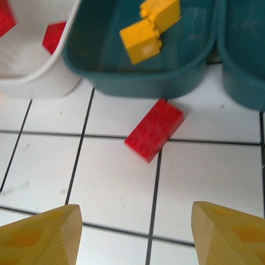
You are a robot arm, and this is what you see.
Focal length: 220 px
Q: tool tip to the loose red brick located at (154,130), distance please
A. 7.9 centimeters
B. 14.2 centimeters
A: B. 14.2 centimeters
